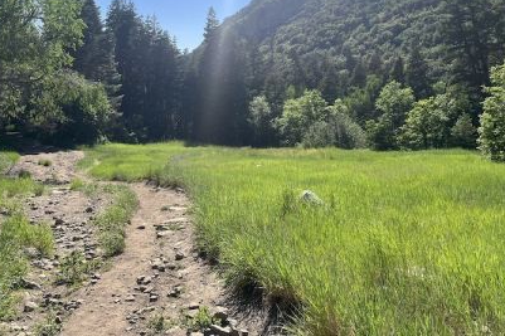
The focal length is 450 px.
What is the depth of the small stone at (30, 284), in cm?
738.3
